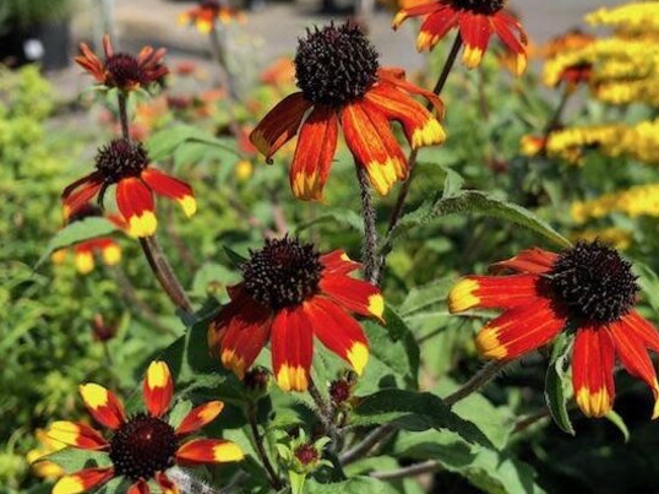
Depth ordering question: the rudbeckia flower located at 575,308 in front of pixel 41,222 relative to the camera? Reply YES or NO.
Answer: YES
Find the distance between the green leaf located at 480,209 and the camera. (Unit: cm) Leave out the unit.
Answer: 42.3
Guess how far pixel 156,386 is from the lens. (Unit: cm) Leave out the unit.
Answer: 41.8
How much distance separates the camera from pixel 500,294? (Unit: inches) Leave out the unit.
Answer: 16.2
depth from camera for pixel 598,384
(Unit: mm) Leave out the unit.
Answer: 402
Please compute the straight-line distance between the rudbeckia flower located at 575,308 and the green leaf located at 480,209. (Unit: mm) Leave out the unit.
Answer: 42
